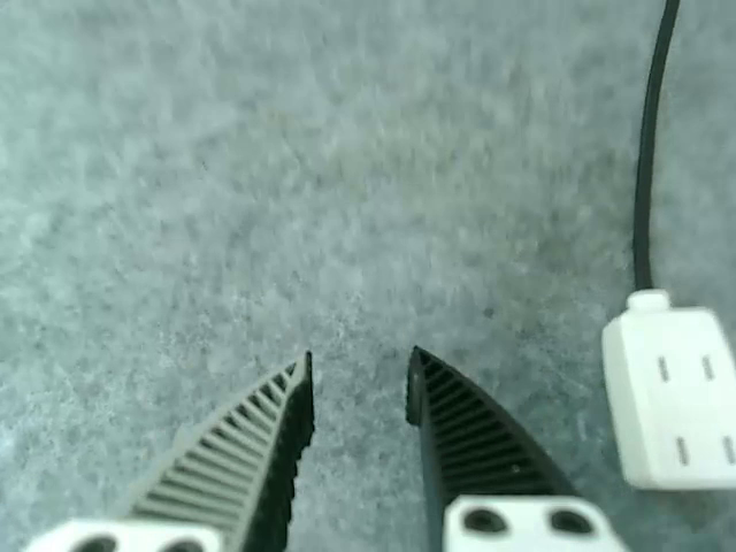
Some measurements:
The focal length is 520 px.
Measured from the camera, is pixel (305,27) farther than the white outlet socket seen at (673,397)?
yes
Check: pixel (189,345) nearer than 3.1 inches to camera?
no
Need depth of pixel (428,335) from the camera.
approximately 16.3 centimetres
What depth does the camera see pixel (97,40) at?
approximately 18.4 centimetres
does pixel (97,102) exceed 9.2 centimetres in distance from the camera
yes
